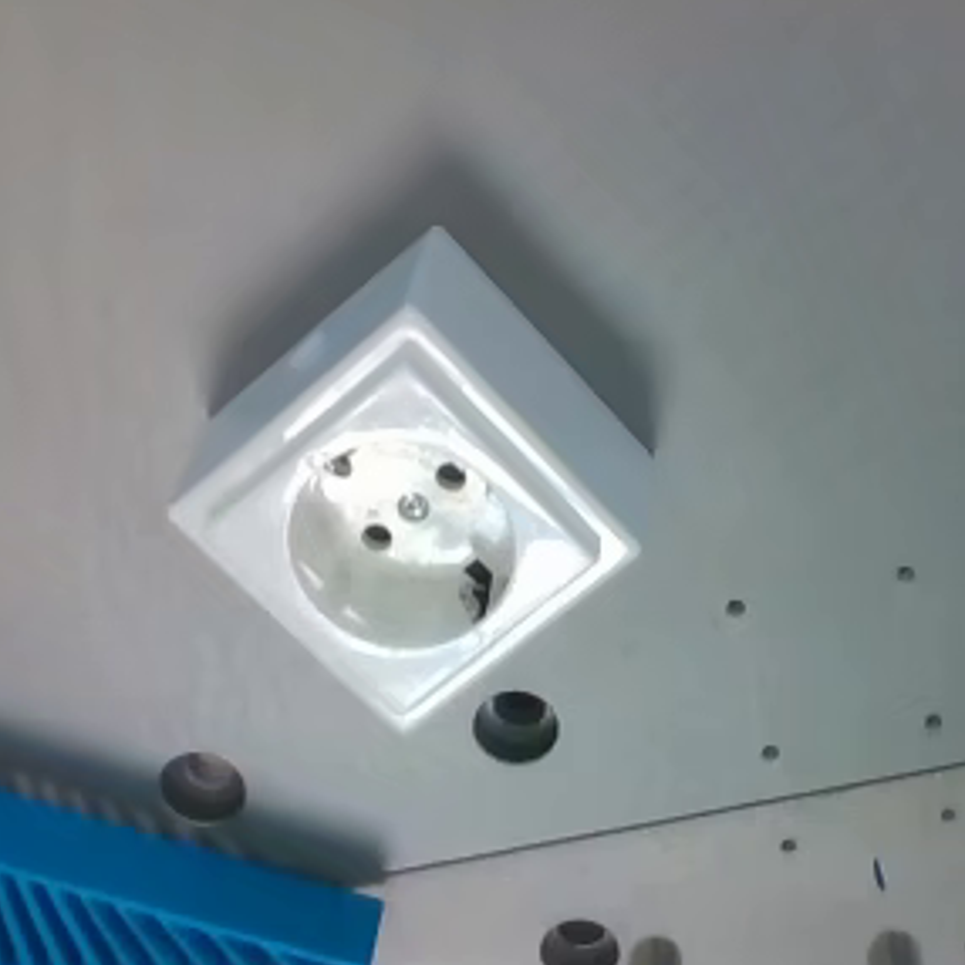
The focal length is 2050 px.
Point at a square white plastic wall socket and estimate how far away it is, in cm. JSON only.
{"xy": [416, 487], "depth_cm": 37.6}
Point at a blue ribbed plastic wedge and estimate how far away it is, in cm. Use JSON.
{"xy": [79, 902], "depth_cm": 42.4}
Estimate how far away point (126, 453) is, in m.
0.41
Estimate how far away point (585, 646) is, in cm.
43.1
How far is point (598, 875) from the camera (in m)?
0.46
